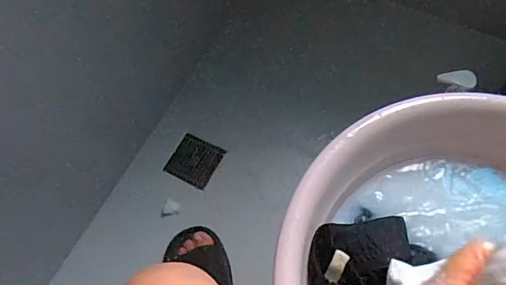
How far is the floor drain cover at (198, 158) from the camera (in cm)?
92.2
